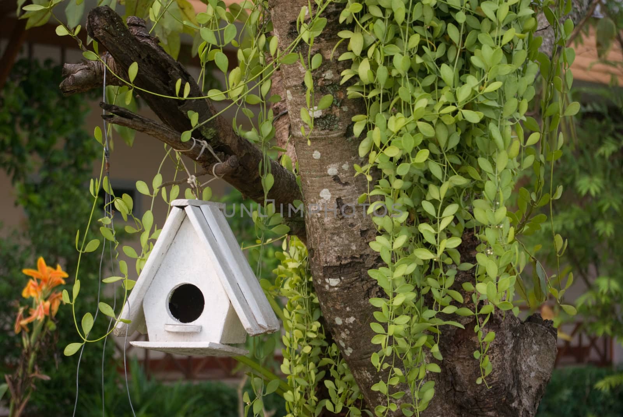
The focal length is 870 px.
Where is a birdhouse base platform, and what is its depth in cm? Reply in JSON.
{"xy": [192, 348], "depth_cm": 123.0}
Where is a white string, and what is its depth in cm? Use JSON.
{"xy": [188, 173], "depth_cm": 125.7}
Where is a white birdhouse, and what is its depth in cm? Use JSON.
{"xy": [197, 288], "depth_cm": 133.3}
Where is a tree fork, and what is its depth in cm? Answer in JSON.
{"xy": [173, 107], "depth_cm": 122.1}
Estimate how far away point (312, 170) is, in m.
1.270
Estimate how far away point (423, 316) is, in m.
1.170
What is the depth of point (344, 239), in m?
1.258
